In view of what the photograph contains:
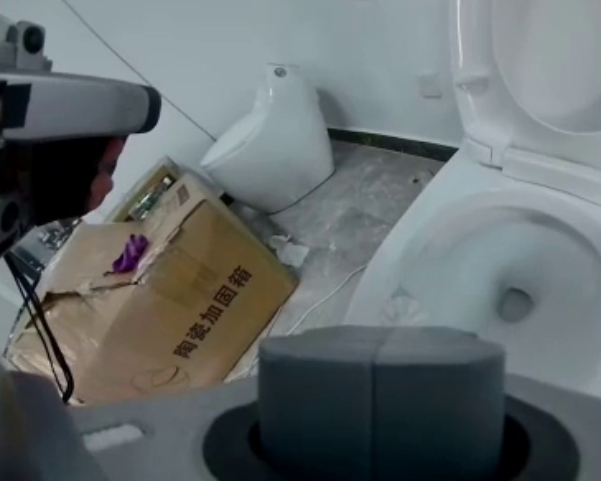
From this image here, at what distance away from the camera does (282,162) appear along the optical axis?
3.876 feet

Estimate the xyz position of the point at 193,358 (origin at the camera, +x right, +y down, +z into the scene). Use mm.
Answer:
(-374, 382, 817)

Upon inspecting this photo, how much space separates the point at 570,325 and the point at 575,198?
0.659 feet

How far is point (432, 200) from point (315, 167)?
96.8 cm

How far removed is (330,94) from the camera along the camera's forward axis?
126.5 centimetres

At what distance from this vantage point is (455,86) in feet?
0.930

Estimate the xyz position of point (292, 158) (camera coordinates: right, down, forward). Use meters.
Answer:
(-0.050, -0.385, 1.187)

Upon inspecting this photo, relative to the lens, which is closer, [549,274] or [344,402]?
[344,402]

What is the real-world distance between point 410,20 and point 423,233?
29.44 inches

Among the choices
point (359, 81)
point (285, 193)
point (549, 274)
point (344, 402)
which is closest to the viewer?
point (344, 402)

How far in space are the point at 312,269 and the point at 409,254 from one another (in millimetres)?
673

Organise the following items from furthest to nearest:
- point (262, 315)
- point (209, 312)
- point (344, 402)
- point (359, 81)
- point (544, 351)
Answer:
point (359, 81) > point (262, 315) > point (209, 312) > point (544, 351) > point (344, 402)

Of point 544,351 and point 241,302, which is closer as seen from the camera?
point 544,351

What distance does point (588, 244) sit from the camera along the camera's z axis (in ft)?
0.609

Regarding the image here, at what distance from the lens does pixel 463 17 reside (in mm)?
215

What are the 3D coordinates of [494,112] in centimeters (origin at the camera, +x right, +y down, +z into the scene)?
(26.6, -19.3, 26.0)

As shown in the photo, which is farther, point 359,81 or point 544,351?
point 359,81

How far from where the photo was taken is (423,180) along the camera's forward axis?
36.60 inches

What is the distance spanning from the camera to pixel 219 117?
1.605 m

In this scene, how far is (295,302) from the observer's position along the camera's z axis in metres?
0.929

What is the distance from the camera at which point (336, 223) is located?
107.3cm

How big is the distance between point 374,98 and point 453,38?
2.786ft

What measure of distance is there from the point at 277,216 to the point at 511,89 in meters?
1.227
